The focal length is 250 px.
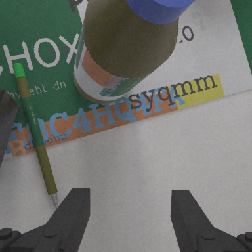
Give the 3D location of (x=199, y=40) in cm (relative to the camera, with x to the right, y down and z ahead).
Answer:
(7.9, -9.1, 26.2)

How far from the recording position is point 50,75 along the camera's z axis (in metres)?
0.22

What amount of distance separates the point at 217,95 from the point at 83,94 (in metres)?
0.14

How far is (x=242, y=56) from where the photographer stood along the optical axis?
27.5 centimetres

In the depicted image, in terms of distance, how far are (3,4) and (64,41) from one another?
55 millimetres

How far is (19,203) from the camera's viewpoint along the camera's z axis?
20.5cm

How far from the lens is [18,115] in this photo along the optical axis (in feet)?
0.69

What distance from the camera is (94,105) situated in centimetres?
22.6

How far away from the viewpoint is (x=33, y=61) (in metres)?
0.22

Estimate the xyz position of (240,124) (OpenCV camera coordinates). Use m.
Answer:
(0.126, -0.002, 0.268)

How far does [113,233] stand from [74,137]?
9.2cm

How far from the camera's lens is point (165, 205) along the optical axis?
9.33 inches

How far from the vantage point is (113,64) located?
129 mm

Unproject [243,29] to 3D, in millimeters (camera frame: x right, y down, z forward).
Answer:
(135, -110, 279)

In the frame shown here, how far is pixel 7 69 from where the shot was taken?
0.688 feet

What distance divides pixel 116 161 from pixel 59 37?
4.79 inches

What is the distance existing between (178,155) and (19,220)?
15.0 centimetres
